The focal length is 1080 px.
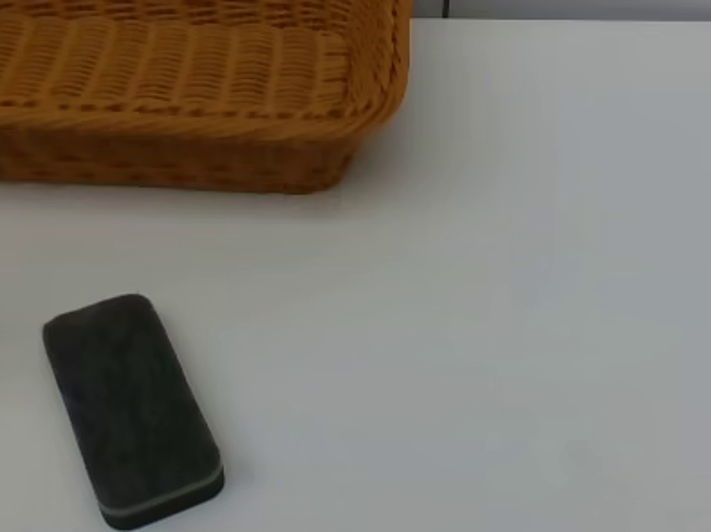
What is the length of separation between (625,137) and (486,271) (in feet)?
0.448

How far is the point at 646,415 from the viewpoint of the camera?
1.538 feet

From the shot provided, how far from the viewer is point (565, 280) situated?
52.9 centimetres

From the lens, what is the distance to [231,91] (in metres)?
0.628

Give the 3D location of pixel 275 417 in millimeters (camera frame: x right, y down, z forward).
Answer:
(-35, 66, 470)

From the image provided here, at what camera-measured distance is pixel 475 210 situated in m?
0.567

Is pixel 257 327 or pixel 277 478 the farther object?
pixel 257 327

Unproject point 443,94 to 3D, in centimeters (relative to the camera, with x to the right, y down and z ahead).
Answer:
(5.1, -10.0, 64.1)

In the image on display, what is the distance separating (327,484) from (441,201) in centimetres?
18.7

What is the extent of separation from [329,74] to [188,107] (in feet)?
0.491

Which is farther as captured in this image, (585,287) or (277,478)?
(585,287)

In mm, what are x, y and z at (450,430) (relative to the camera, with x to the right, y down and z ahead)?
(41, 70, 463)

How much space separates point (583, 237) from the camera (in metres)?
0.552

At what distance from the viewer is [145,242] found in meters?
0.551

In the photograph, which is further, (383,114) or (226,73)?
(226,73)

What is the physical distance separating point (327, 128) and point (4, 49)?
0.255 metres

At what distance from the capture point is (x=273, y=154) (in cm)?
53.5

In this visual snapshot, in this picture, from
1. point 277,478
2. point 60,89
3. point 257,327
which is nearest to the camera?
point 277,478

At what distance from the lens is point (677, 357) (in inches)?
19.38

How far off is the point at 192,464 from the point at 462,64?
33.6 centimetres

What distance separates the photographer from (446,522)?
431mm

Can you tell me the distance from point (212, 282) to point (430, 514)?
0.167 meters

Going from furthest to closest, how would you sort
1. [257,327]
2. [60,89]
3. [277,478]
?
[60,89] > [257,327] > [277,478]
